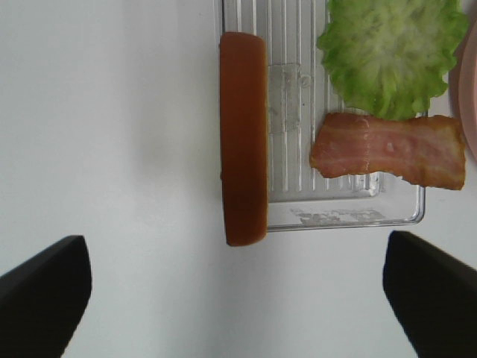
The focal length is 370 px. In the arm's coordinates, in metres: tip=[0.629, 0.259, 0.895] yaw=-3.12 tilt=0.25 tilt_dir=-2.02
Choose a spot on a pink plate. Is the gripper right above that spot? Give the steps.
Pink plate: at (467, 80)
Going straight down, the gripper lands at: (226, 226)
Error right in the picture ≈ 0.189 m
Error up in the picture ≈ 0.072 m
Picture right, in the arm's axes = (cos(yaw), sin(yaw)) = (cos(-3.12), sin(-3.12)) = (-1.000, -0.022)
Picture up, in the arm's axes = (-sin(yaw), cos(yaw)) = (0.022, -1.000)
Move = error right × picture right + error up × picture up = 0.189 × (-1.000, -0.022) + 0.072 × (0.022, -1.000) = (-0.187, -0.076) m
Target = tip + move = (0.629, 0.259) + (-0.187, -0.076) = (0.442, 0.183) m
Distance to move = √((-0.187)² + (-0.076)²) = 0.202 m
Lined up (within 0.02 m)? 0.202 ≥ 0.02, so no
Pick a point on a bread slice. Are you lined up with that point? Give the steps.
Bread slice: at (244, 133)
Going straight down, the gripper lands at: (226, 226)
Error right in the picture ≈ 0.006 m
Error up in the picture ≈ 0.039 m
Picture right, in the arm's axes = (cos(yaw), sin(yaw)) = (cos(-3.12), sin(-3.12)) = (-1.000, -0.022)
Picture up, in the arm's axes = (-sin(yaw), cos(yaw)) = (0.022, -1.000)
Move = error right × picture right + error up × picture up = 0.006 × (-1.000, -0.022) + 0.039 × (0.022, -1.000) = (-0.005, -0.039) m
Target = tip + move = (0.629, 0.259) + (-0.005, -0.039) = (0.624, 0.220) m
Distance to move = √((-0.005)² + (-0.039)²) = 0.039 m
Lined up (within 0.02 m)? 0.039 ≥ 0.02, so no
